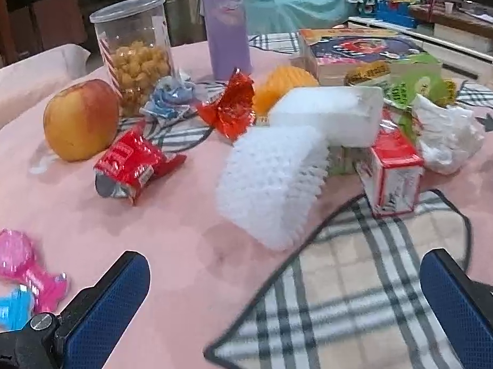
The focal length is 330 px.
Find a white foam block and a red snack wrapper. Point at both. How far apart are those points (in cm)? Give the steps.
White foam block: pixel (347, 114), depth ≈ 21.8 cm
Red snack wrapper: pixel (228, 112), depth ≈ 32.5 cm
Offset across the image ≈ 9.9 cm
Depth offset = 32.5 - 21.8 = 10.7 cm
Straight-line distance = √(offset across the image² + depth offset²) = √(9.9² + 10.7²) = 14.6 cm
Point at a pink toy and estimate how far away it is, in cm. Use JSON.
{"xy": [13, 260], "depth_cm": 17.3}
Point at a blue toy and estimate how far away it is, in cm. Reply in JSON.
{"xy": [19, 309], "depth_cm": 14.3}
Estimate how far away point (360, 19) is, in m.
1.78
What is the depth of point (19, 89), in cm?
105.0
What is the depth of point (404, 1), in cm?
159.0
